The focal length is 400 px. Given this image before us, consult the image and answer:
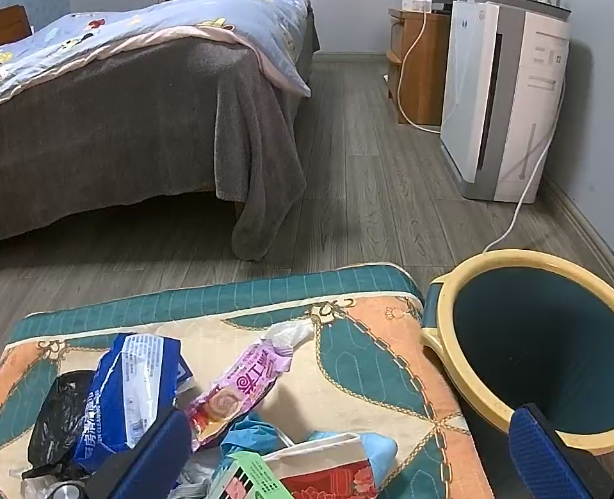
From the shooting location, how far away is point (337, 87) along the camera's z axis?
215.6 cm

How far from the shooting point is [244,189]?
2.656ft

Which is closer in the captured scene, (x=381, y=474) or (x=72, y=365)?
(x=381, y=474)

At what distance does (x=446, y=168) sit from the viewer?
1227mm

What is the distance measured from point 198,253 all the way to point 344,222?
0.365 metres

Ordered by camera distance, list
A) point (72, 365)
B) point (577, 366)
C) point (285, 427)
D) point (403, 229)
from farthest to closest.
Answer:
point (403, 229) > point (577, 366) > point (72, 365) > point (285, 427)

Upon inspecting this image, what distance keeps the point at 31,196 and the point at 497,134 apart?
1254 mm

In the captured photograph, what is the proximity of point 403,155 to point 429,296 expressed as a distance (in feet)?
3.387

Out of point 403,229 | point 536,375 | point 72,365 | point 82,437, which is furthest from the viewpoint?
point 403,229

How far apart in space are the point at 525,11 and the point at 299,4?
1.030 m

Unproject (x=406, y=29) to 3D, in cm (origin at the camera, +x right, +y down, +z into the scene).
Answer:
(36.2, -89.0, 135.8)

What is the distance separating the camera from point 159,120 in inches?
29.98

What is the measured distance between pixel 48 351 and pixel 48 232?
2.916 feet

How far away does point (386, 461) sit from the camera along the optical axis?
0.237 m

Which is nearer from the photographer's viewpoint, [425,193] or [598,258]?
[598,258]

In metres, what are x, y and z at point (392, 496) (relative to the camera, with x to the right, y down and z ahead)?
(0.059, 0.179, 0.242)

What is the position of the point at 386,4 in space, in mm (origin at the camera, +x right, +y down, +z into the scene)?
(560, -1975, 2661)

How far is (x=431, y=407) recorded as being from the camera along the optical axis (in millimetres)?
299

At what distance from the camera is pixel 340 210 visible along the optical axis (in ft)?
3.370

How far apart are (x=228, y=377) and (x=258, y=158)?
56.6 centimetres

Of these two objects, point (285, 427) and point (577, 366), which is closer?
point (285, 427)

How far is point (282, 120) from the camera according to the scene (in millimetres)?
872

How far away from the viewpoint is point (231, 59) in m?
0.698
